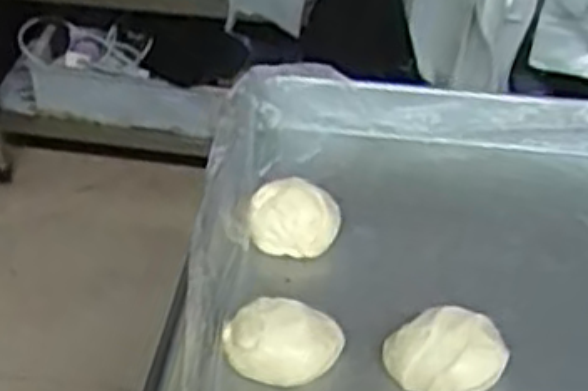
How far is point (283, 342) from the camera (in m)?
0.685
